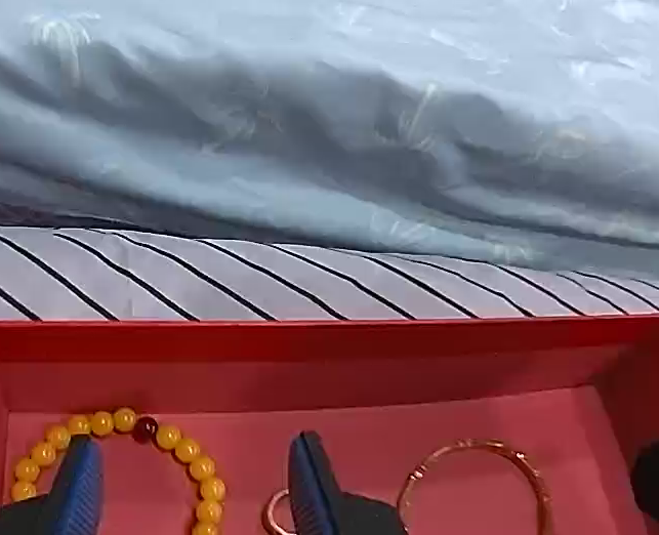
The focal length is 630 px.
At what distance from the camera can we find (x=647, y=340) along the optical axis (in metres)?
0.22

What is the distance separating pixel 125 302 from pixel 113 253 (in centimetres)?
2.4

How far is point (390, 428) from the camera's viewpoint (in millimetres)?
210

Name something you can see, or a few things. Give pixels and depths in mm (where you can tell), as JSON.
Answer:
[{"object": "red tray", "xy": [316, 353], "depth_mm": 181}, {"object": "small gold ring", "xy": [280, 511]}, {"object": "thin gold bangle", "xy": [541, 501]}, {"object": "yellow bead bracelet", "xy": [193, 460]}, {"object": "light blue pillow", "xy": [295, 30], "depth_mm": 304}]

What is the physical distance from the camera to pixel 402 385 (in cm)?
20.7

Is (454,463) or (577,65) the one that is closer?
(454,463)

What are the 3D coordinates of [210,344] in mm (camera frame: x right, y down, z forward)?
(-32, 21, 168)

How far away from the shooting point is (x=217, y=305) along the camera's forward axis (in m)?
0.23

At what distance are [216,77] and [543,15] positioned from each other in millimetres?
281

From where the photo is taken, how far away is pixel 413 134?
32.0 cm

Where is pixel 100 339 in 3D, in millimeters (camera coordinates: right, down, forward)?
(-59, 19, 156)

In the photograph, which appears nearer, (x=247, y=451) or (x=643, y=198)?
(x=247, y=451)

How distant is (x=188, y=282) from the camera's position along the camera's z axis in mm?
228

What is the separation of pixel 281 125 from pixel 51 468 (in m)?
0.20

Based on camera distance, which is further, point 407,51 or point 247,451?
point 407,51

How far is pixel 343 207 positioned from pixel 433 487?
179mm

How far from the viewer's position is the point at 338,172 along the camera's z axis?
0.33 m

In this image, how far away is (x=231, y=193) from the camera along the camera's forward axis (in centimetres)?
32.1
